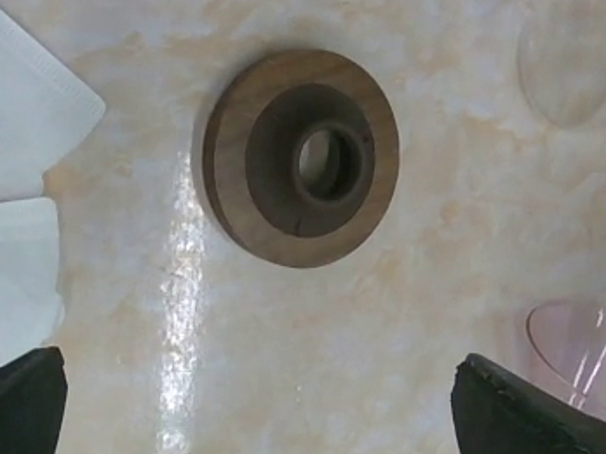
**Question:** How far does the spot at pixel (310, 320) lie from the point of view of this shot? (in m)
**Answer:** 0.345 m

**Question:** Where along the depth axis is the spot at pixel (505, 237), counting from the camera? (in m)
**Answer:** 0.408 m

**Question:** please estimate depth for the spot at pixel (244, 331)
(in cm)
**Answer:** 32.6 cm

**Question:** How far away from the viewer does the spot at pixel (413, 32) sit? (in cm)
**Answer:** 35.3 cm

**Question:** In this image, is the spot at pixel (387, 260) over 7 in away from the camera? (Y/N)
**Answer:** Y

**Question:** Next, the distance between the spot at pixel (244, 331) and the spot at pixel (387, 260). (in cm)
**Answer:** 8.9 cm

